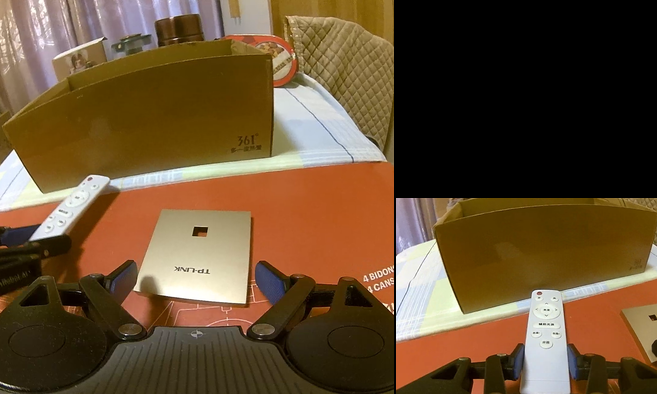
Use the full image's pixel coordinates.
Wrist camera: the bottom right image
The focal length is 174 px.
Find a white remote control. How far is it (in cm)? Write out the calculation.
Pixel: (546, 333)
Endpoints: (525, 342), (566, 342)
Size in the image = 566 - 525 = 41 px
Physical size: about 3.7 cm
Depth = focal length * physical size / size in the image = 174 * 3.7 / 41 = 15.7 cm
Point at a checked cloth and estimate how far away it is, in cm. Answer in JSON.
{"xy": [411, 296], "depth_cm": 25.1}
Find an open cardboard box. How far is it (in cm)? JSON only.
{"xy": [546, 250], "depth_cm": 20.0}
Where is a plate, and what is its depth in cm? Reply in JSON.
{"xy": [650, 329], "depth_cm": 18.8}
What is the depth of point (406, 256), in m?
0.396
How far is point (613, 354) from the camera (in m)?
0.175
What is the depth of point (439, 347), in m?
0.180
